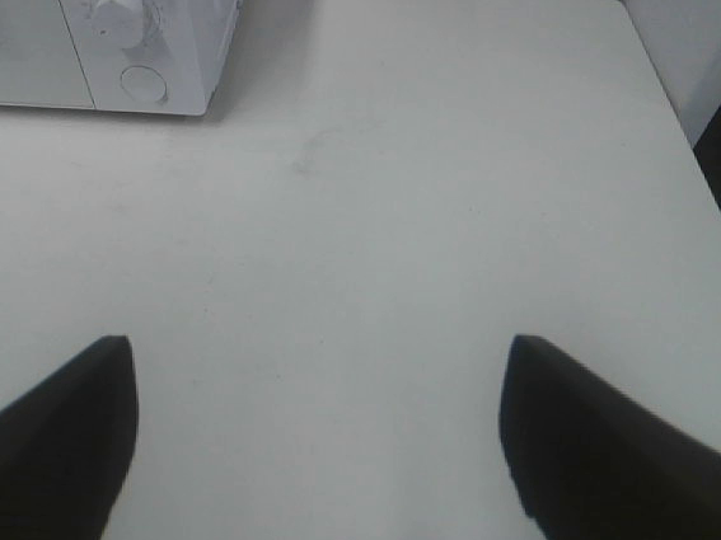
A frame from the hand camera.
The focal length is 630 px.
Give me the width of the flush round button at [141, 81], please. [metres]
0.036 metres

